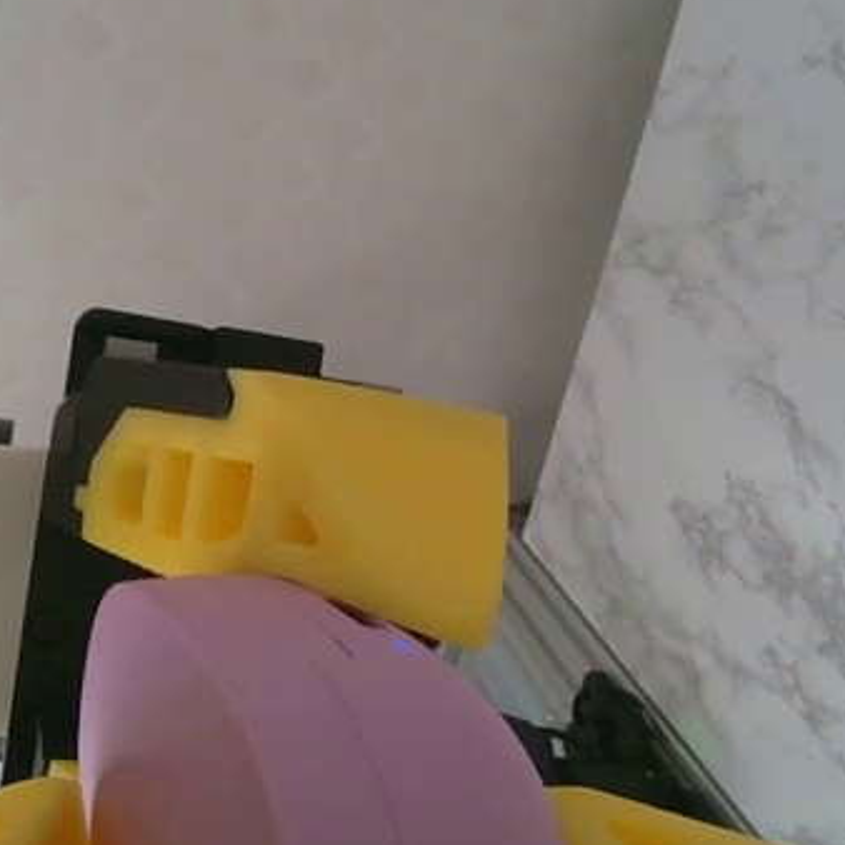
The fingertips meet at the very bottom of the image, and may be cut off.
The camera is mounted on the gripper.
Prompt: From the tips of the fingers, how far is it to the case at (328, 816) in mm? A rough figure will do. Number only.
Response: 30

